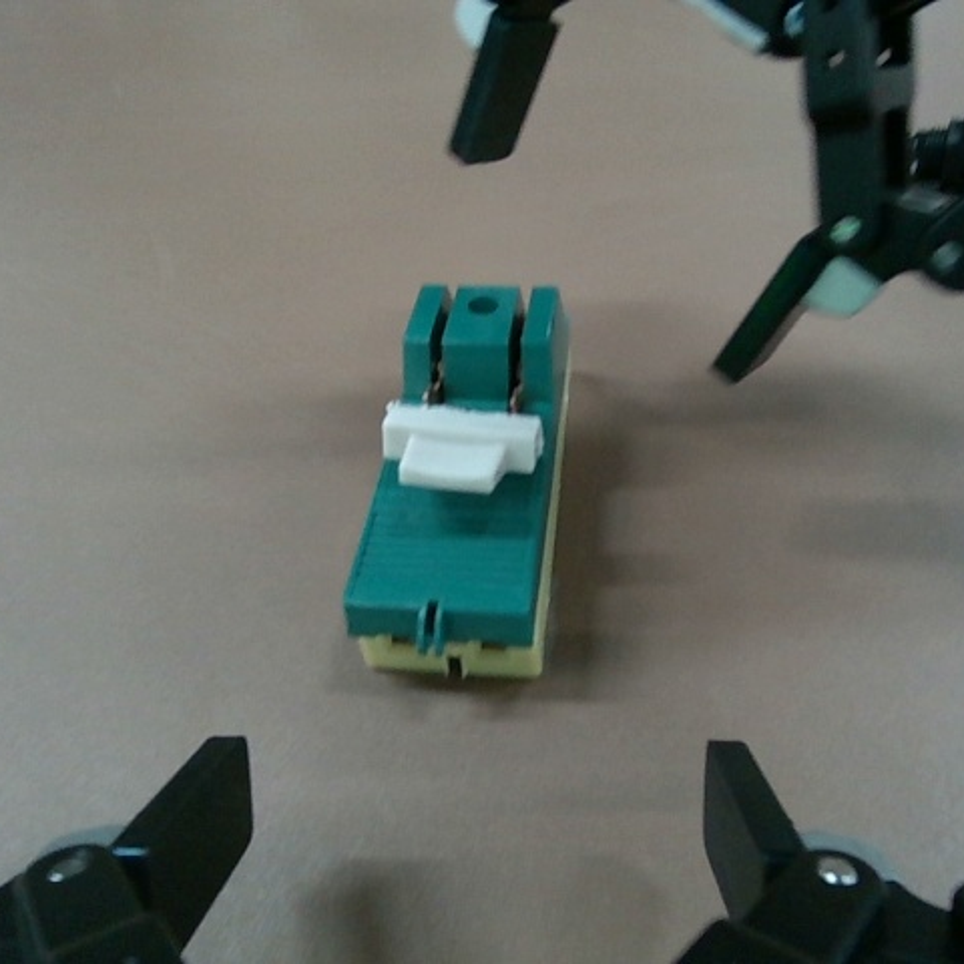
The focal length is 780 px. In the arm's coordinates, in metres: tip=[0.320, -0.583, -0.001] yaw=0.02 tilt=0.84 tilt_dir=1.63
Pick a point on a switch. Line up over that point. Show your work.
Switch: at (460, 533)
Spot straight below the gripper: (481, 799)
Offset right in the picture ≈ -0.003 m
Offset up in the picture ≈ 0.051 m
Picture right, in the arm's axes = (cos(yaw), sin(yaw)) = (cos(0.02), sin(0.02)) = (1.000, 0.020)
Picture up, in the arm's axes = (-sin(yaw), cos(yaw)) = (-0.020, 1.000)
Move = offset right · picture right + offset up · picture up = -0.003 · (1.000, 0.020) + 0.051 · (-0.020, 1.000) = (-0.004, 0.051) m
Goal = tip + move = (0.320, -0.583) + (-0.004, 0.051) = (0.316, -0.532) m
Length of the move = √((-0.004)² + 0.051²) = 0.051 m
Already lined up (within 0.02 m)? 0.051 ≥ 0.02, so no
